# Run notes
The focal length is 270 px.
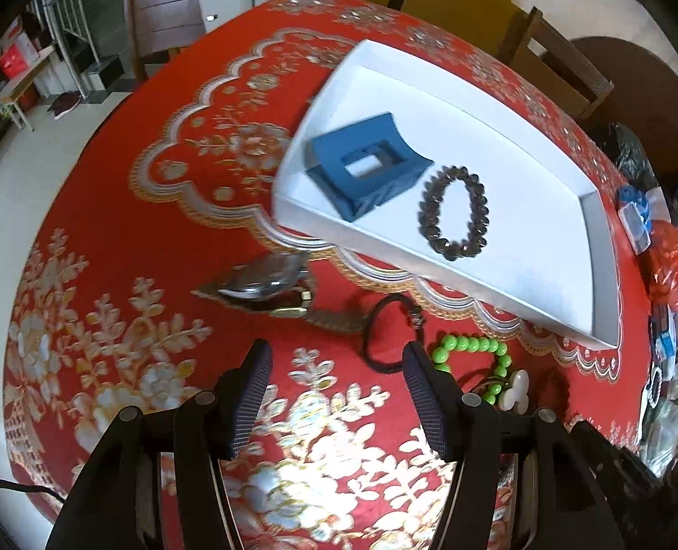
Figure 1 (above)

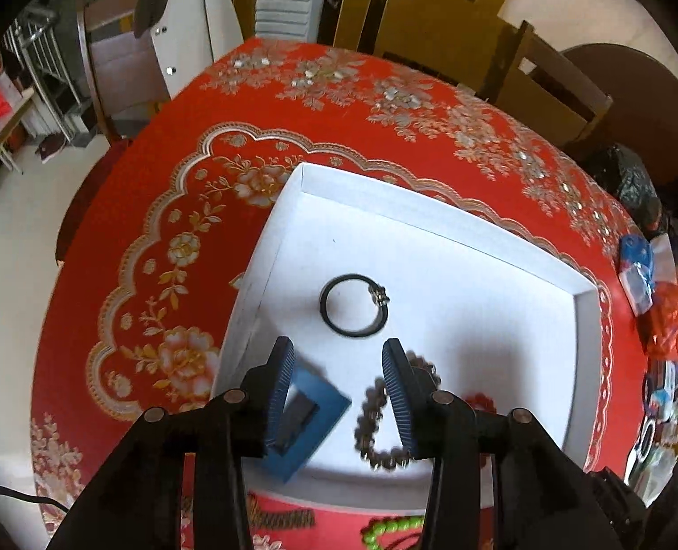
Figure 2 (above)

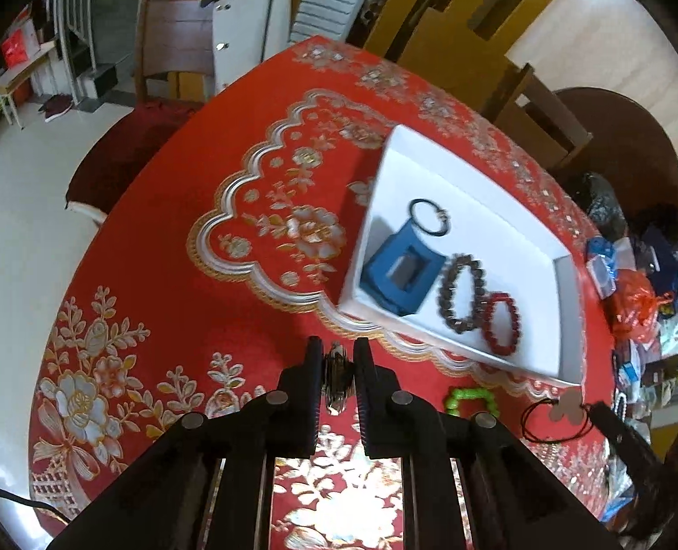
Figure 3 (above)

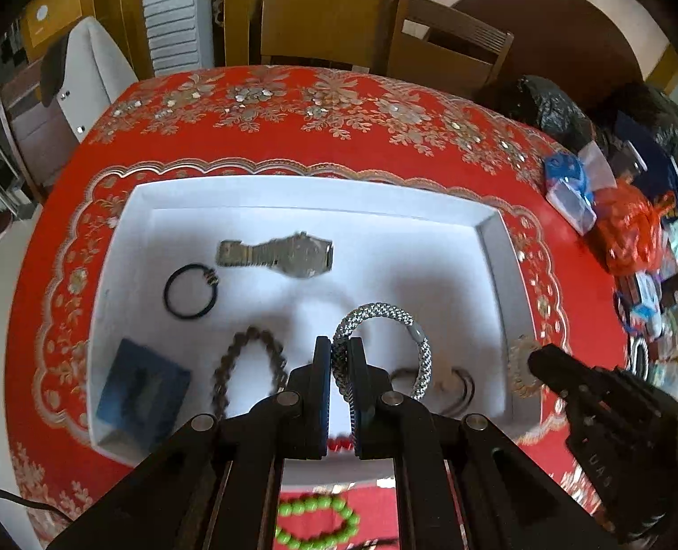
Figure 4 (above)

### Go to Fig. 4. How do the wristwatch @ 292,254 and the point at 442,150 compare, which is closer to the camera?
I'd say the wristwatch @ 292,254.

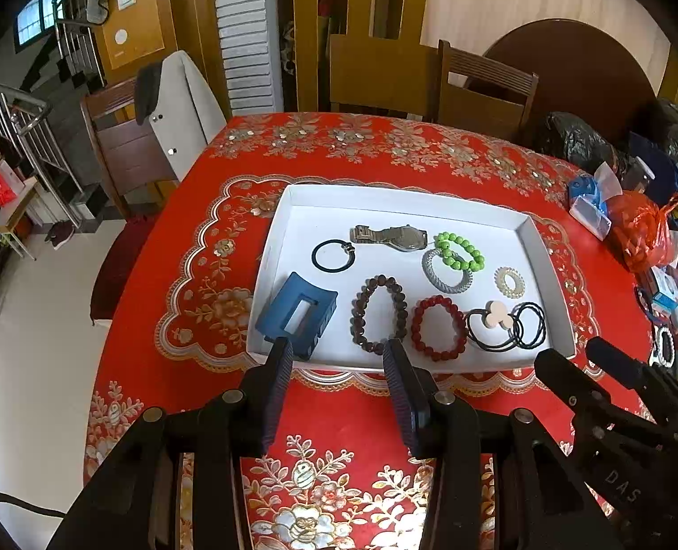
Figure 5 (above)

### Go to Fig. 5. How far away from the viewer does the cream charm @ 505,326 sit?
Its depth is about 25.4 centimeters.

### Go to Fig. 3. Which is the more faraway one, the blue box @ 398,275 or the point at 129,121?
The point at 129,121, I'd say.

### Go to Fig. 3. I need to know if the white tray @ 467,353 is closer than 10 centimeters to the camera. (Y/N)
N

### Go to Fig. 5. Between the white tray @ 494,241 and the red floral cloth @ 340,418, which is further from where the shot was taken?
I think the white tray.

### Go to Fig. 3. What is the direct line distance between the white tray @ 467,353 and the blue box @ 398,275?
It comes to 8.6 centimeters.

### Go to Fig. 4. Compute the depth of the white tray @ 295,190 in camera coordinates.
Roughly 21.0 centimeters from the viewpoint.

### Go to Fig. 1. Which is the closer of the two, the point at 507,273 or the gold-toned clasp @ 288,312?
The gold-toned clasp @ 288,312 is closest.

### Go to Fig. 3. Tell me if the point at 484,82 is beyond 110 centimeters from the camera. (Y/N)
N

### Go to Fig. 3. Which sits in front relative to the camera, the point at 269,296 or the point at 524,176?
It looks like the point at 269,296 is nearer.

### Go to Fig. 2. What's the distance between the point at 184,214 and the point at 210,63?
It comes to 54.7 centimeters.

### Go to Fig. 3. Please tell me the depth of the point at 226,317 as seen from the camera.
It's about 16.8 centimeters away.

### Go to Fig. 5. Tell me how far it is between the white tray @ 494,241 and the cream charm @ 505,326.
Straight line: 12.5 centimeters.

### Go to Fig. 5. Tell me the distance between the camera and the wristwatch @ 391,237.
The depth is 30.1 centimeters.

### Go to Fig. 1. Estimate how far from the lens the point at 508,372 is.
Its depth is about 15.8 centimeters.

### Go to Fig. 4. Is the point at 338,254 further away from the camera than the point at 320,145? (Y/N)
N

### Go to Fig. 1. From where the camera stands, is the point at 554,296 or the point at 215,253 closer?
It's the point at 215,253.

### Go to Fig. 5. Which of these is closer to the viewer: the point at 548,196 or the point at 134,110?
The point at 548,196 is closer to the camera.

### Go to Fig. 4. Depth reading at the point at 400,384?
That's 18.1 centimeters.

